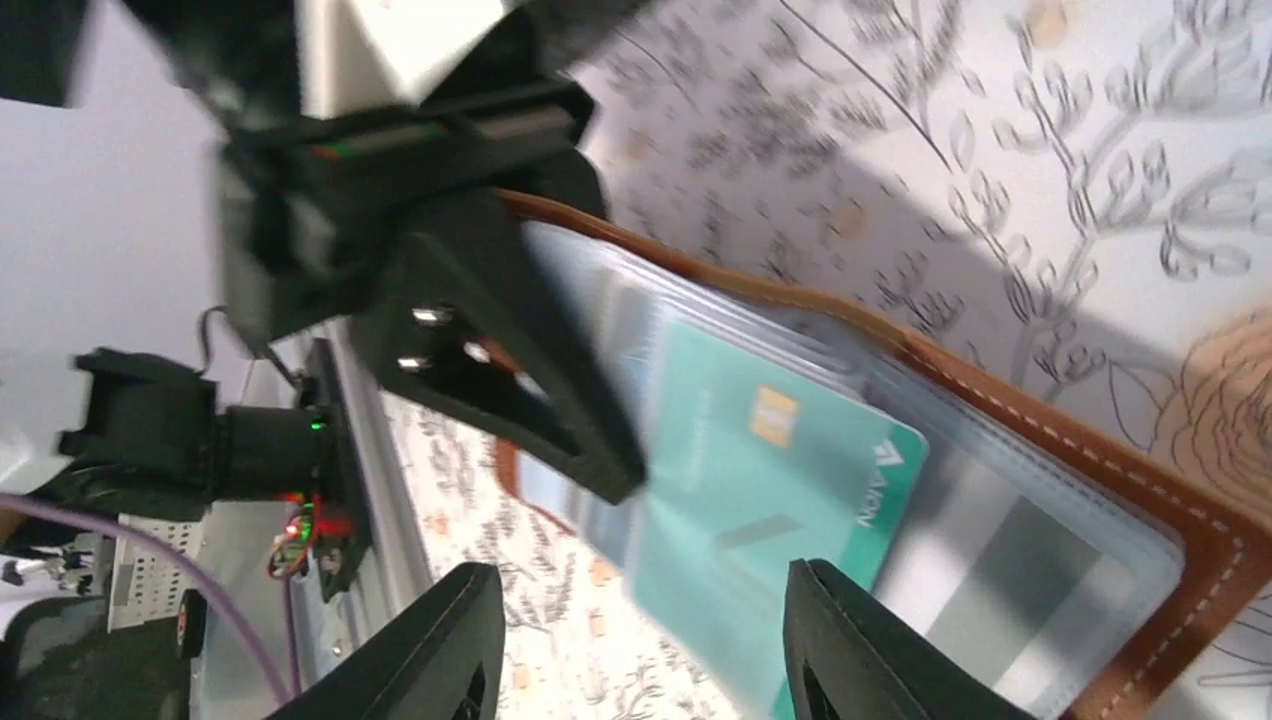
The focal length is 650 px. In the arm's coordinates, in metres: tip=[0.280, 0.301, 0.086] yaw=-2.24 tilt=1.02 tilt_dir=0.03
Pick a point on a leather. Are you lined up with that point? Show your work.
Leather: at (1221, 531)
Spot straight below the gripper: (895, 576)
Offset right in the image ≈ 0.060 m
Offset up in the image ≈ 0.008 m
Image right, in the arm's axes = (cos(yaw), sin(yaw)) = (cos(-2.24), sin(-2.24)) = (-0.620, -0.784)
Image up, in the arm's axes = (-sin(yaw), cos(yaw)) = (0.784, -0.620)
Move = offset right × image right + offset up × image up = 0.060 × (-0.620, -0.784) + 0.008 × (0.784, -0.620) = (-0.031, -0.052) m
Goal = tip + move = (0.280, 0.301) + (-0.031, -0.052) = (0.249, 0.249) m
Length of the move = √((-0.031)² + (-0.052)²) = 0.061 m
Lined up (within 0.02 m)? 0.061 ≥ 0.02, so no
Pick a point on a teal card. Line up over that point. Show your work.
Teal card: at (783, 464)
Spot straight below the gripper: (895, 576)
Offset right in the image ≈ 0.000 m
Offset up in the image ≈ 0.022 m
Image right, in the arm's axes = (cos(yaw), sin(yaw)) = (cos(-2.24), sin(-2.24)) = (-0.620, -0.784)
Image up, in the arm's axes = (-sin(yaw), cos(yaw)) = (0.784, -0.620)
Move = offset right × image right + offset up × image up = 0.000 × (-0.620, -0.784) + 0.022 × (0.784, -0.620) = (0.017, -0.014) m
Goal = tip + move = (0.280, 0.301) + (0.017, -0.014) = (0.297, 0.287) m
Length of the move = √(0.017² + (-0.014)²) = 0.022 m
Lined up before moving (within 0.02 m)? 0.022 ≥ 0.02, so no
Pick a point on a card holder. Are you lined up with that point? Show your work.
Card holder: at (1097, 471)
Spot straight below the gripper: (895, 576)
Offset right in the image ≈ 0.048 m
Offset up in the image ≈ 0.016 m
Image right, in the arm's axes = (cos(yaw), sin(yaw)) = (cos(-2.24), sin(-2.24)) = (-0.620, -0.784)
Image up, in the arm's axes = (-sin(yaw), cos(yaw)) = (0.784, -0.620)
Move = offset right × image right + offset up × image up = 0.048 × (-0.620, -0.784) + 0.016 × (0.784, -0.620) = (-0.017, -0.048) m
Goal = tip + move = (0.280, 0.301) + (-0.017, -0.048) = (0.263, 0.253) m
Length of the move = √((-0.017)² + (-0.048)²) = 0.051 m
Lined up (within 0.02 m)? 0.051 ≥ 0.02, so no
